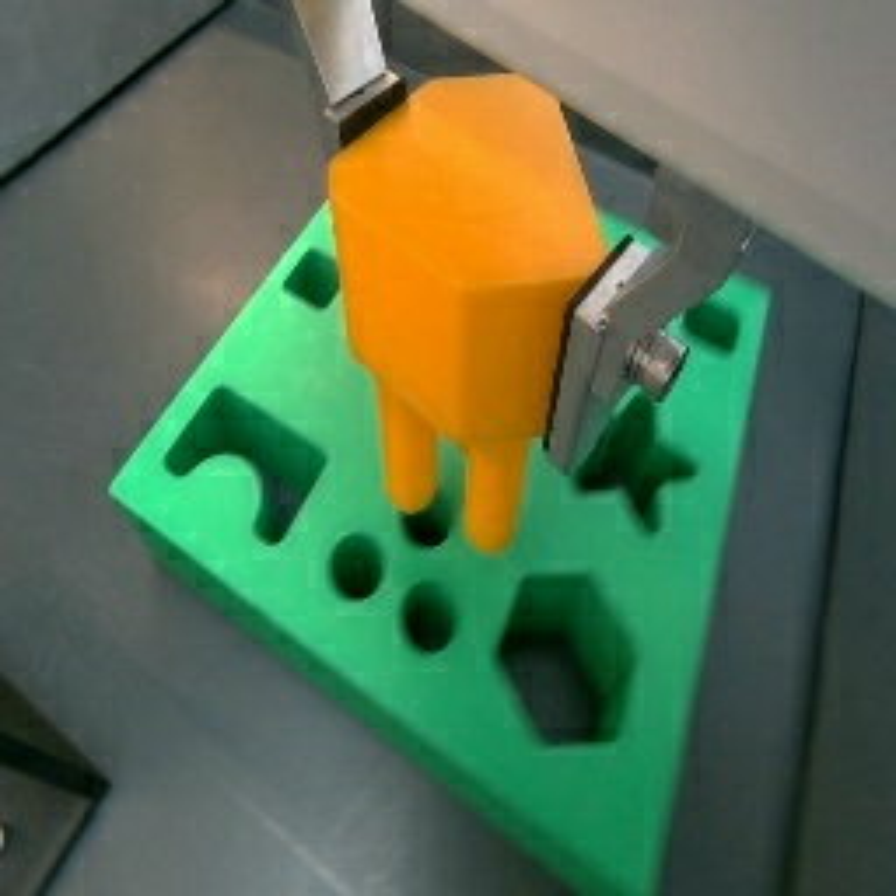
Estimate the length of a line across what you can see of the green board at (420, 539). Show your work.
Real size ≈ 24.2 cm
Endpoints: (117, 482), (712, 594)
Size in pixels = √((712 - 117)² + (594 - 482)²) = 605 px
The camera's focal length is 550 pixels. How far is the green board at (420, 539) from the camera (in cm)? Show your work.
Distance = focal length × real size / size in pixels = 550 × 24.2 / 605 = 22.0 cm
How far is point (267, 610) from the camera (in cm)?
20.3
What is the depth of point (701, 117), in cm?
6.6
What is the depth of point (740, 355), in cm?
26.3
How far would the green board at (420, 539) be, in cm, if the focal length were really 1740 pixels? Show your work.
Distance = focal length × real size / size in pixels = 1740 × 24.2 / 605 = 69.6 cm
